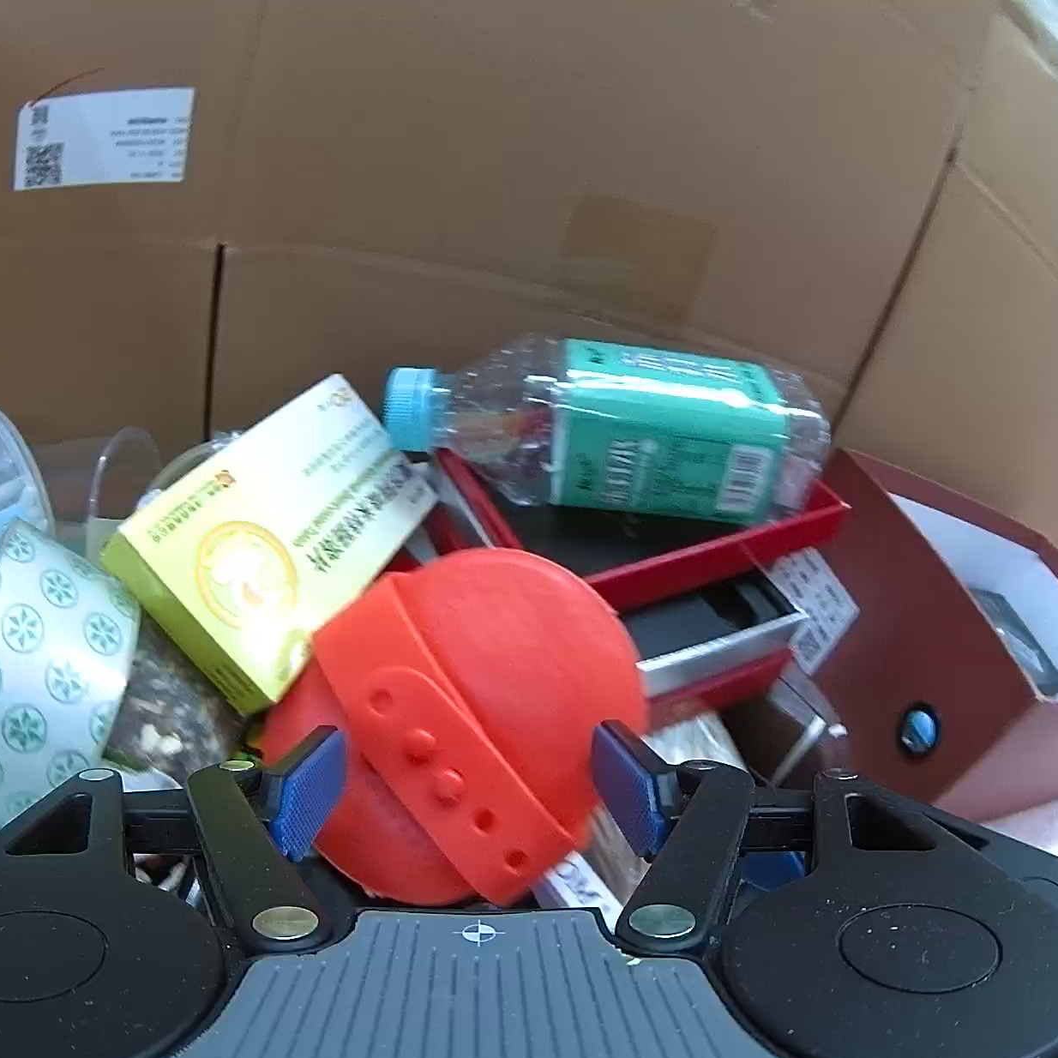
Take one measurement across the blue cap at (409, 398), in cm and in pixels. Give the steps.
Physical size: about 3.0 cm
Edge pixels: (407, 450), (411, 366)
Size in the image = sqrt((411 - 407)^2 + (450 - 366)^2) = 84 px
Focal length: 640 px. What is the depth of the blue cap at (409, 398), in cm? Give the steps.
Depth = focal length * physical size / size in the image = 640 * 3.0 / 84 = 22.9 cm
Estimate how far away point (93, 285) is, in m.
0.211
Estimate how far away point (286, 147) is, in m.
0.194
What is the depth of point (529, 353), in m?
0.210
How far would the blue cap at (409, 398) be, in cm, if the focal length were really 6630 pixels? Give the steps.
Depth = focal length * physical size / size in the image = 6630 * 3.0 / 84 = 236.8 cm
